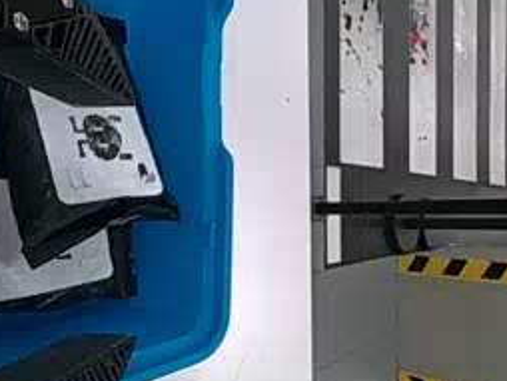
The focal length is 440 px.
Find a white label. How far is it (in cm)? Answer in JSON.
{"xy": [102, 166], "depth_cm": 21.2}
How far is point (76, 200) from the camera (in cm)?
19.8
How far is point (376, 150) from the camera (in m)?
2.132
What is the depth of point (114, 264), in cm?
24.8
